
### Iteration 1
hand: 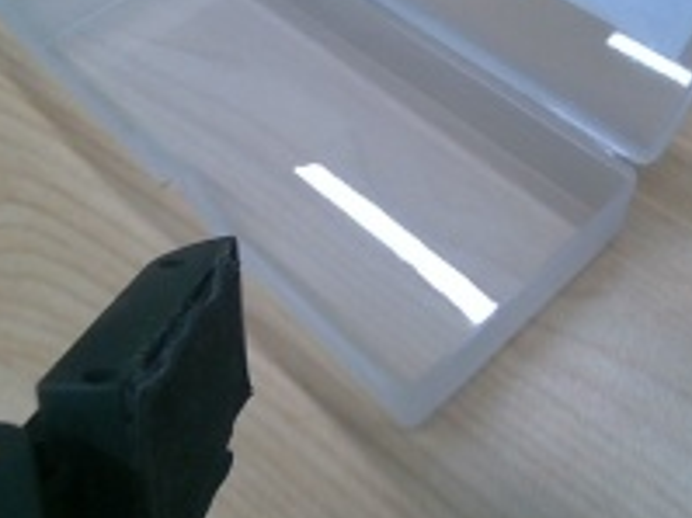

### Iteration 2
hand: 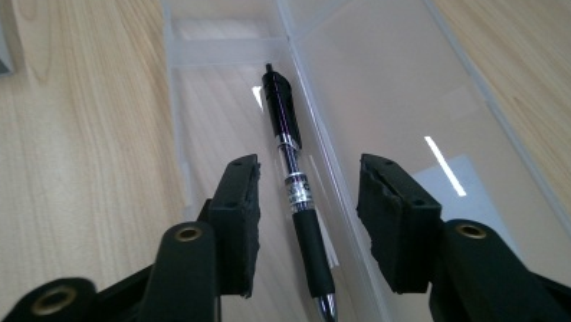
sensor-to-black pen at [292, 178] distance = 15.7 cm
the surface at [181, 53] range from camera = 19.0 cm
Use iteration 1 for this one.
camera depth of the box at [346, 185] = 19.1 cm
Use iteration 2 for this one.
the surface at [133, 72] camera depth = 17.8 cm
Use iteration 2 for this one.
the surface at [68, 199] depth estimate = 14.1 cm
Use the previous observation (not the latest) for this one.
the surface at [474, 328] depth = 16.4 cm
